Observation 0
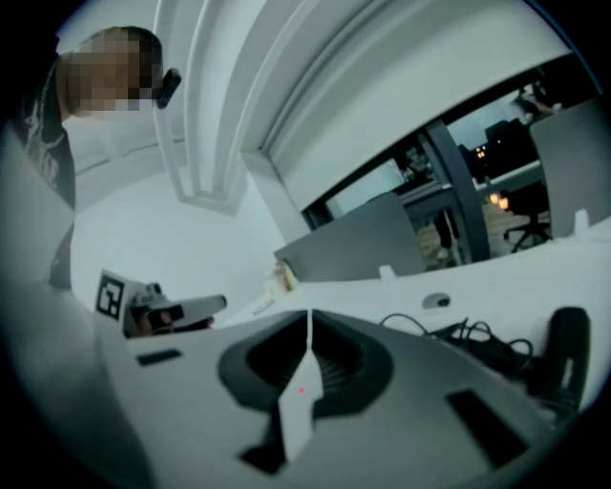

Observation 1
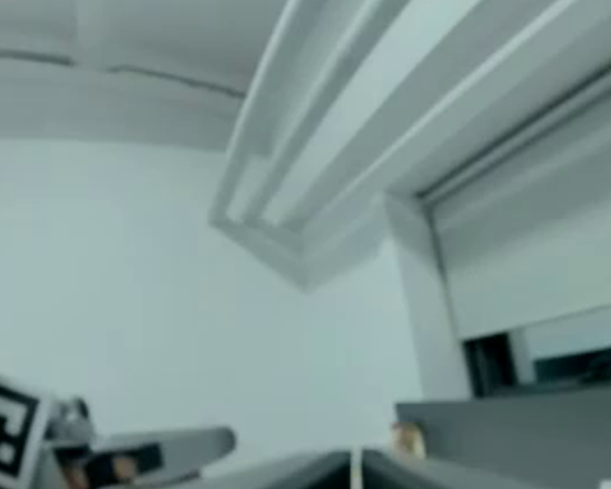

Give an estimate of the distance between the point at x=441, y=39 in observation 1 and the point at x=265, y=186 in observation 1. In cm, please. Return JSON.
{"value_cm": 97.8}
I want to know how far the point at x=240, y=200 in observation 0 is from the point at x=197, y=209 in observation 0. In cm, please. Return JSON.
{"value_cm": 57.6}
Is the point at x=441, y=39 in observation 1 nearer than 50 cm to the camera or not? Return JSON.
{"value": false}
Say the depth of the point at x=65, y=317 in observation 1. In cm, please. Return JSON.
{"value_cm": 140.7}
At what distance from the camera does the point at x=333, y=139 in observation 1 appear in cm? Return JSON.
{"value_cm": 146.9}
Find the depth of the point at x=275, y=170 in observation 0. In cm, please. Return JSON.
{"value_cm": 103.2}
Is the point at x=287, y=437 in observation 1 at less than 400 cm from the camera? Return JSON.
{"value": true}
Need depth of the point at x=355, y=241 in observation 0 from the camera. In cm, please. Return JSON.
{"value_cm": 44.7}
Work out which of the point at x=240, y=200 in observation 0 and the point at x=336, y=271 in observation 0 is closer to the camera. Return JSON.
{"value": "point at x=336, y=271 in observation 0"}
